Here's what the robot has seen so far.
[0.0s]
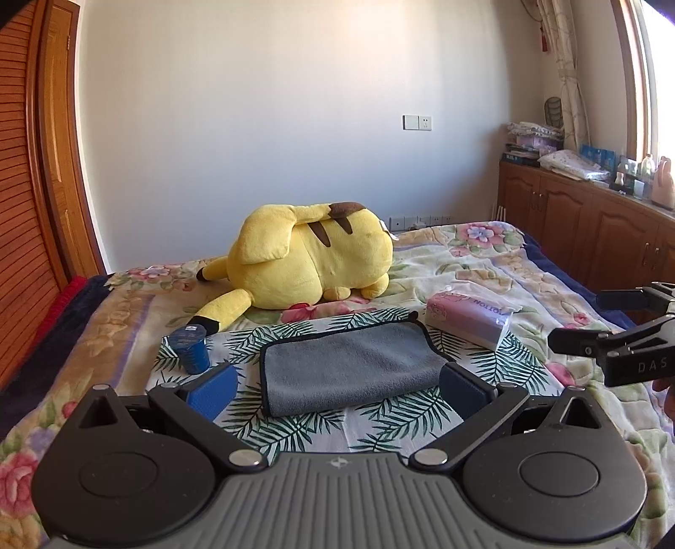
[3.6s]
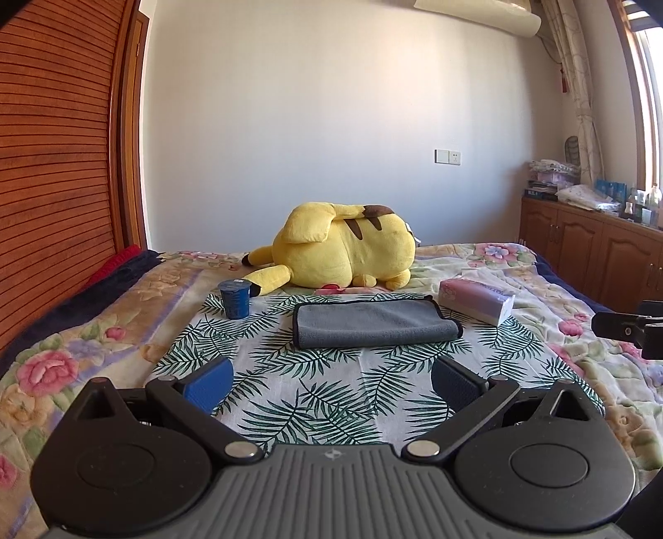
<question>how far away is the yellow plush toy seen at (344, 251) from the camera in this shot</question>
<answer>roughly 77.3cm</answer>
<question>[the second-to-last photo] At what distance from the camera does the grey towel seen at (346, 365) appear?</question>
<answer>roughly 47.7cm</answer>
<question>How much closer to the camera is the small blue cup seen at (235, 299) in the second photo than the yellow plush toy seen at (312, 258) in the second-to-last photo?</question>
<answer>10.9cm</answer>
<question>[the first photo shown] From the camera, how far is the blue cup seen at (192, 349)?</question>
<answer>roughly 44.6cm</answer>
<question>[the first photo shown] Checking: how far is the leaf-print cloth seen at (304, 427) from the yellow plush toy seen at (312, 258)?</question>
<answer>roughly 38.0cm</answer>
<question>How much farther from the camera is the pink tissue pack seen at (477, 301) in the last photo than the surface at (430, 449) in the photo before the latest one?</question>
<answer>50.6cm</answer>
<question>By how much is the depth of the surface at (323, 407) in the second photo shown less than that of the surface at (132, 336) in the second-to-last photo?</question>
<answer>20.0cm</answer>
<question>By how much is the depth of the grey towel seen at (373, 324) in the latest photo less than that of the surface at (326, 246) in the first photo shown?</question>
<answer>13.5cm</answer>
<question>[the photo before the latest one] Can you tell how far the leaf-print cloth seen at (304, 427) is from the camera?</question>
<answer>roughly 38.4cm</answer>
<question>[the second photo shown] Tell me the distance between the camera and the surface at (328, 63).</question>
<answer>roughly 142.3cm</answer>
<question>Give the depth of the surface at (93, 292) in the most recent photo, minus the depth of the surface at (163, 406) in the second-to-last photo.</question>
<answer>49.4cm</answer>
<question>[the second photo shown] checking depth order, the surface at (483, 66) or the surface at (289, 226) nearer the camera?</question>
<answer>the surface at (289, 226)</answer>
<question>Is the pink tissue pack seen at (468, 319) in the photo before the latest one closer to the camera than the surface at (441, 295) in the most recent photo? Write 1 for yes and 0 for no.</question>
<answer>1</answer>
